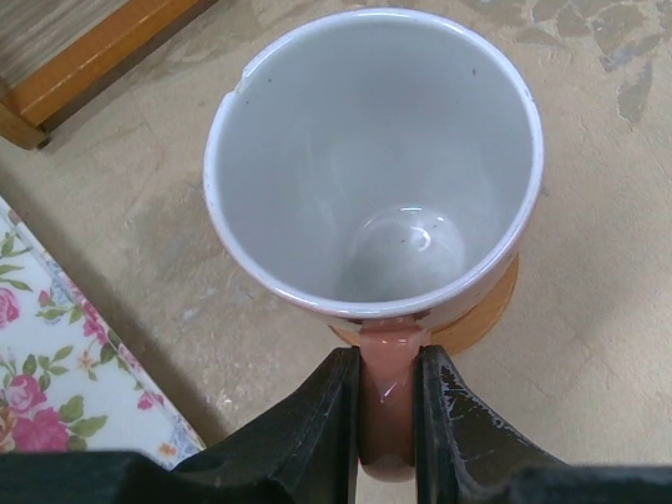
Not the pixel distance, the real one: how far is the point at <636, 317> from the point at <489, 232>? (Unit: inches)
3.9 inches.
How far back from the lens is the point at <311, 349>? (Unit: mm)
228 millimeters.
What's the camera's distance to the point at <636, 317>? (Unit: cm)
20.5 centimeters.
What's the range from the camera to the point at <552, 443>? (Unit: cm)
19.9 centimeters.
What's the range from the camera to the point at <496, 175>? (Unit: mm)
145 millimeters.
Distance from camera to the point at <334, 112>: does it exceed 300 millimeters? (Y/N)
N.
